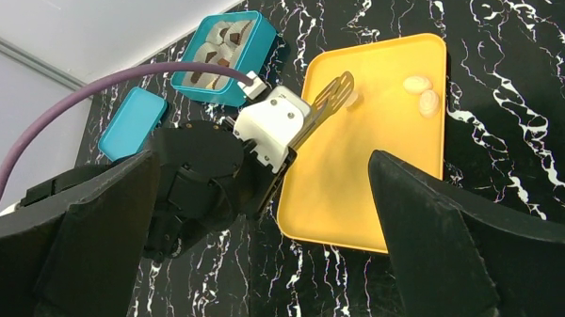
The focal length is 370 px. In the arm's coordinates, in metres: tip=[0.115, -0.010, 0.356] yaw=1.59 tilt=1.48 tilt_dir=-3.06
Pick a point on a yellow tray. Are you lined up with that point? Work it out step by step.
Yellow tray: pixel (327, 204)
Spot straight below the gripper: (458, 279)
Gap right in the picture: about -0.139 m
Gap up in the picture: about 0.111 m
Picture right, in the arm's axes = (cos(yaw), sin(yaw)) = (cos(1.59), sin(1.59)) = (-0.019, 1.000)
Picture up, in the arm's axes = (-sin(yaw), cos(yaw)) = (-1.000, -0.019)
Move = gap right * picture right + gap up * picture up = -0.139 * (-0.019, 1.000) + 0.111 * (-1.000, -0.019) = (-0.108, -0.141) m
Goal = tip + move = (0.115, -0.010) + (-0.108, -0.141) = (0.007, -0.151) m
Distance to move = sqrt((-0.108)^2 + (-0.141)^2) = 0.178 m
Lined up (within 0.02 m)? 0.178 >= 0.02, so no
